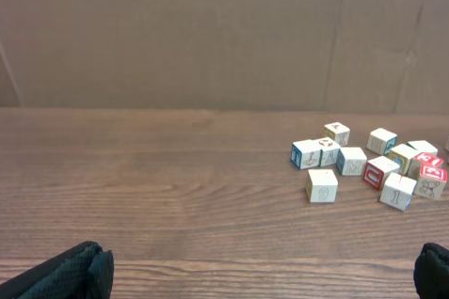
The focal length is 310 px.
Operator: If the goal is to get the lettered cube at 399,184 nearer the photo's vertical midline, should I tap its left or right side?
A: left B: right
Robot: B
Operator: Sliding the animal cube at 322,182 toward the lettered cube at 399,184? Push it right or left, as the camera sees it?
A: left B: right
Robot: B
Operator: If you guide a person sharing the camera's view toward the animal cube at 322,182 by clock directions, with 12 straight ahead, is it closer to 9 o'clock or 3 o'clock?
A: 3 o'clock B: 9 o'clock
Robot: A
